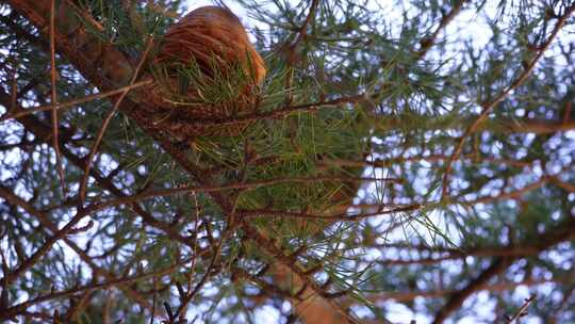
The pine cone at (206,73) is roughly 8 cm across.
